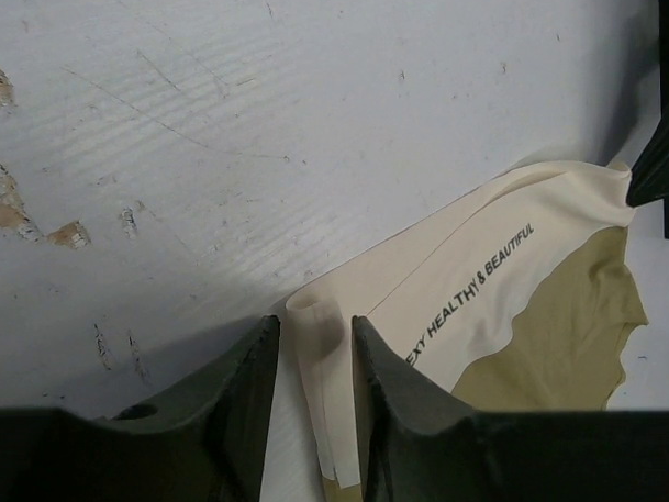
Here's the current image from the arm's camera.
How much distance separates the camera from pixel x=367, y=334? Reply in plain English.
The distance from the camera to pixel x=367, y=334 is 12.1 centimetres.
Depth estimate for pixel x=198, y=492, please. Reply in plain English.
From where the picture was taken, pixel x=198, y=492 is about 5.8 centimetres away.
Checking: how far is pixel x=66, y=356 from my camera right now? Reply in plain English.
The distance from the camera to pixel x=66, y=356 is 11.5 centimetres.
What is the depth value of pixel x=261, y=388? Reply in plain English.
From the lens, pixel x=261, y=388 is about 10.5 centimetres away.
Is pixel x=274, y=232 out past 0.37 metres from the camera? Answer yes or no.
No.
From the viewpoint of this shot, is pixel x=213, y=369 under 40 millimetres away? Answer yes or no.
No.
